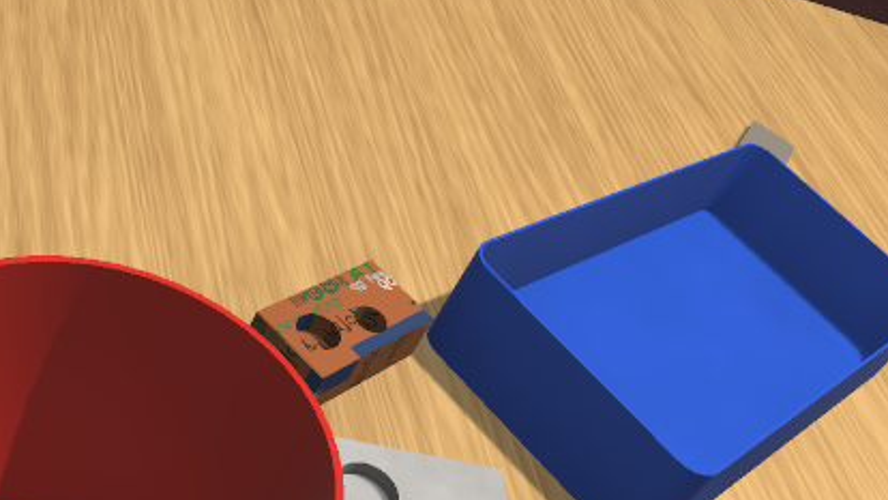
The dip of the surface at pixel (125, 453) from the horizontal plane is 81 deg.
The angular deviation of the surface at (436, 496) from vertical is 90 deg.
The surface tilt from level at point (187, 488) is 81 deg.
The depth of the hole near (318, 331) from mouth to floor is 0.01 m.
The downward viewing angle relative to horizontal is 34 deg.
